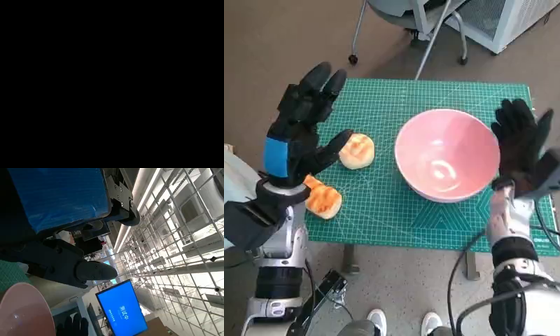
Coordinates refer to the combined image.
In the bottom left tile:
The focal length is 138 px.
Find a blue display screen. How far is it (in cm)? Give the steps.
Pixel: (122, 315)
Endpoints: (106, 318), (138, 304)
Size in pixels = √((138 - 106)² + (318 - 304)²) = 35 px
Physical size ≈ 30.9 cm
Depth = focal length × physical size / size in pixels = 138 × 30.9 / 35 = 121.8 cm
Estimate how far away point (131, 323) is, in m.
1.200
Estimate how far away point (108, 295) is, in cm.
116.0
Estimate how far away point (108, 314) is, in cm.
115.0
